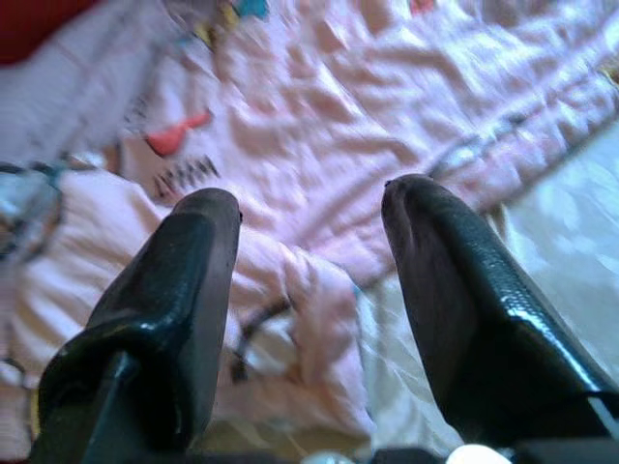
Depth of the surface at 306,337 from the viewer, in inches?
10.3in
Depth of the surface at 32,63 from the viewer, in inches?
17.2in
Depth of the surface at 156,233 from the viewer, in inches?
2.8in
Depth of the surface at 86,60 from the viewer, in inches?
17.9in
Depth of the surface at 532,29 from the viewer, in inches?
16.0in
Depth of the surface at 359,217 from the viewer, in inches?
13.4in
